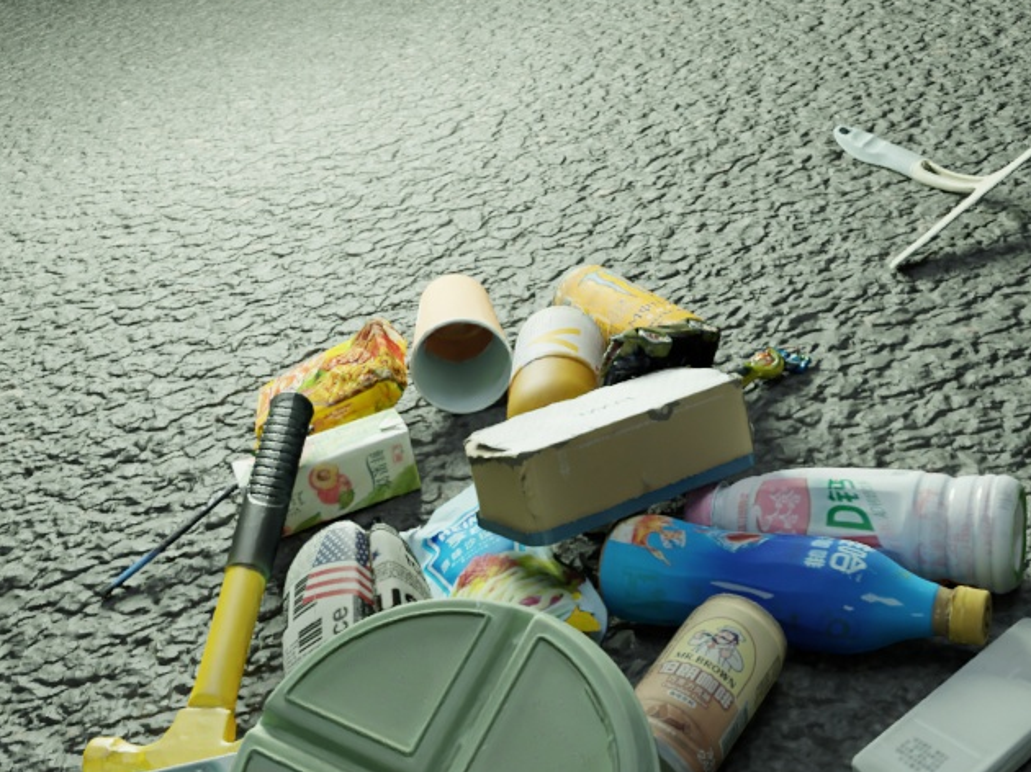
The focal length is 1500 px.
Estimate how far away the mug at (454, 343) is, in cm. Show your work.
Edges: (460, 273), (460, 414)
True span ≈ 11.1 cm
Span in the image = 414 − 273 = 141 px
Distance = focal length × true span / span in the image = 1500 × 11.1 / 141 = 118.1 cm
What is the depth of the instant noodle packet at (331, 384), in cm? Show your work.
Edges: (257, 436), (407, 345)
True span ≈ 13.3 cm
Span in the image = √((407 − 257)² + (436 − 345)²) = 175 px
Distance = focal length × true span / span in the image = 1500 × 13.3 / 175 = 114.0 cm
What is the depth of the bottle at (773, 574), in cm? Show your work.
Edges: (599, 564), (991, 616)
True span ≈ 22.4 cm
Span in the image = √((991 − 599)² + (616 − 564)²) = 395 px
Distance = focal length × true span / span in the image = 1500 × 22.4 / 395 = 85.1 cm
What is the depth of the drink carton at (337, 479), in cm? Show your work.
Edges: (240, 488), (409, 434)
True span ≈ 12.5 cm
Span in the image = √((409 − 240)² + (488 − 434)²) = 177 px
Distance = focal length × true span / span in the image = 1500 × 12.5 / 177 = 105.9 cm
